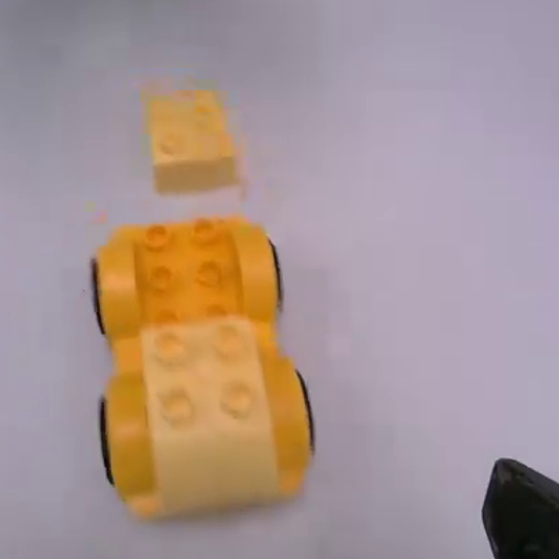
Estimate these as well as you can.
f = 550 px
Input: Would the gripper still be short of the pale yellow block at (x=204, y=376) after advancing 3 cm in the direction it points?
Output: Yes
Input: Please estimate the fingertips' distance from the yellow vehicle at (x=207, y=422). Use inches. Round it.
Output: Approximately 2 in
